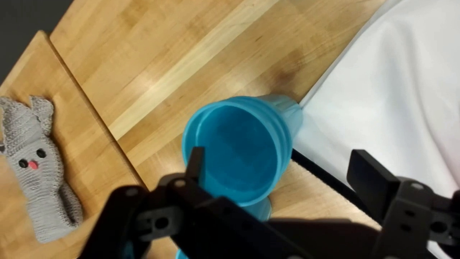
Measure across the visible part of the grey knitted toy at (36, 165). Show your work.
Actual span ≈ 26.2 cm
Edges: (19, 102), (57, 238)
Apparent span = √((57 - 19)² + (238 - 102)²) = 141 px
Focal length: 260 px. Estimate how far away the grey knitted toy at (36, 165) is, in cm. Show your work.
Depth = focal length · actual span / apparent span = 260 · 26.2 / 141 = 48.3 cm
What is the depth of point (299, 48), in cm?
28.5
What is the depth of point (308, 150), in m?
0.302
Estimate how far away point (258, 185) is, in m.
0.195
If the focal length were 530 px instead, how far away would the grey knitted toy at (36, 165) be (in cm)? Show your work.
Depth = focal length · actual span / apparent span = 530 · 26.2 / 141 = 98.5 cm
